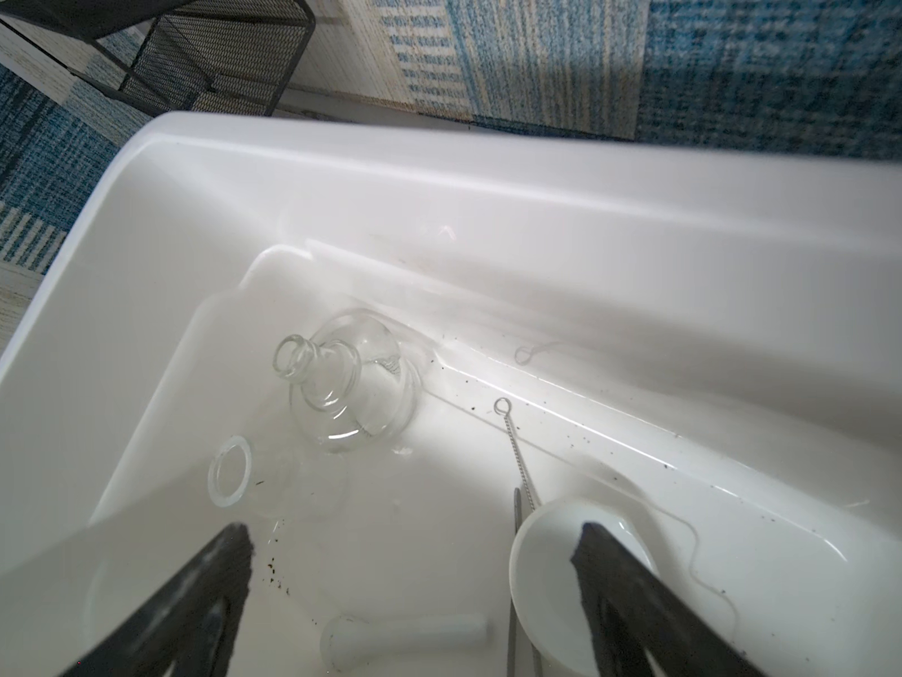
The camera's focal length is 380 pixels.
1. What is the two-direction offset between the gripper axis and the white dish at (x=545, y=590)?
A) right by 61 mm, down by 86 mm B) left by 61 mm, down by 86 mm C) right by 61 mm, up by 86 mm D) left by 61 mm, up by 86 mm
A
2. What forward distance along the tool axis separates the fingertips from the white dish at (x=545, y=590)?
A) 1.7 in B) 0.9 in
A
